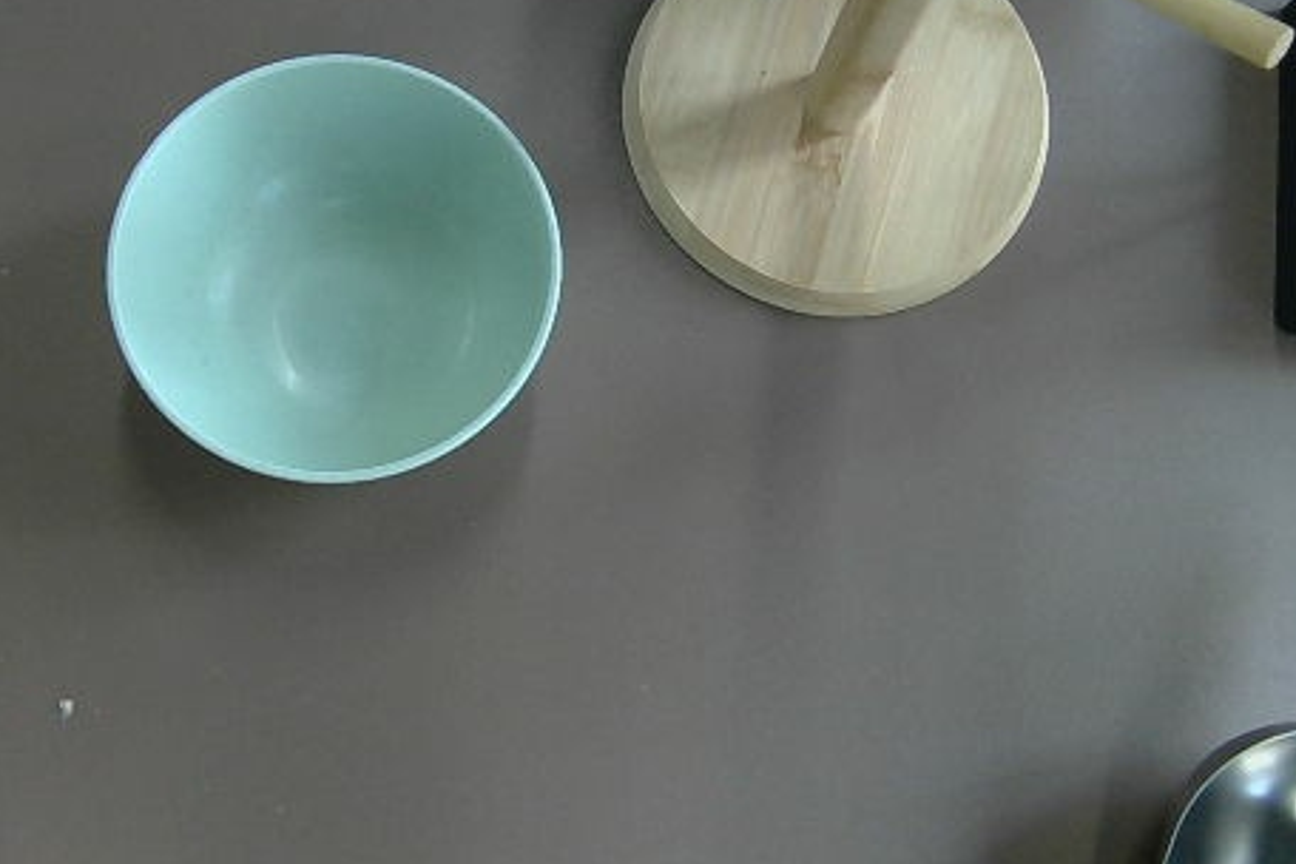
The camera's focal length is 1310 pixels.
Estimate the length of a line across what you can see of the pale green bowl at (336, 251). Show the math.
Actual span: about 13.3 cm
Edges: (109, 268), (558, 268)
Span in pixels = 558 - 109 = 449 px
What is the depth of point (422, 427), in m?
0.411
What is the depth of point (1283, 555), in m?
0.443
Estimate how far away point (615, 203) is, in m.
0.460
